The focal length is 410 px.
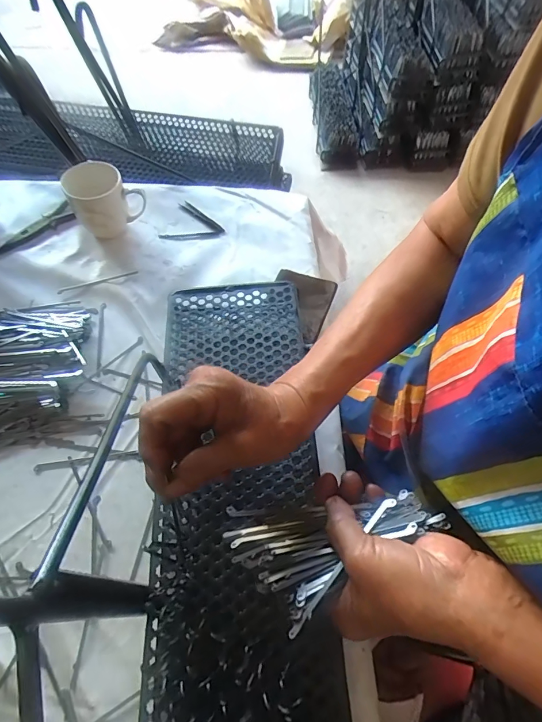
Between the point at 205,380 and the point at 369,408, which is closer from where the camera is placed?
the point at 205,380

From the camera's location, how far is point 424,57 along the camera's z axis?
1.334 metres

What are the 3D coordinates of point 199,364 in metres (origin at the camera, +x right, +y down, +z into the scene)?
(-0.073, 0.003, 0.417)

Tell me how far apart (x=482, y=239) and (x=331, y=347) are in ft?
0.408

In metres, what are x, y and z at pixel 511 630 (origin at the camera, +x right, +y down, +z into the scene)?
(0.125, 0.141, 0.213)

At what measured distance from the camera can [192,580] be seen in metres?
0.316

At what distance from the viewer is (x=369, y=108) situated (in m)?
1.593

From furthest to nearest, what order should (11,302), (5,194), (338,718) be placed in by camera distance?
(5,194)
(11,302)
(338,718)

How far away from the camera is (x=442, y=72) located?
53.58 inches

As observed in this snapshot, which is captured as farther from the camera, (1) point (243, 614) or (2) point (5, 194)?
(2) point (5, 194)

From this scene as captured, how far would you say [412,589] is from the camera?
0.228 m

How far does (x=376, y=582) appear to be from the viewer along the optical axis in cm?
23.6

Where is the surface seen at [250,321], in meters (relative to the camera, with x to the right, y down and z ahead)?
(-0.022, -0.043, 0.442)

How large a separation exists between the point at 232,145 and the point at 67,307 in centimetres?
45.1

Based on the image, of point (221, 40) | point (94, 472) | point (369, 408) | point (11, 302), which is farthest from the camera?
point (221, 40)

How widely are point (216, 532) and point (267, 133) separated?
0.690 meters

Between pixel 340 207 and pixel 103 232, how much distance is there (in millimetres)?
1091

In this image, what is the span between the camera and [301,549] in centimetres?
28.9

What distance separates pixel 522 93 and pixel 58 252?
1.973 ft

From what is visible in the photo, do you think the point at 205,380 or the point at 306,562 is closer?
the point at 205,380

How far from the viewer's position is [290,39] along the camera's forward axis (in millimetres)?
2178

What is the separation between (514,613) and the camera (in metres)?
0.220

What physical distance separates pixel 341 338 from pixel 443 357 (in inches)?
2.98
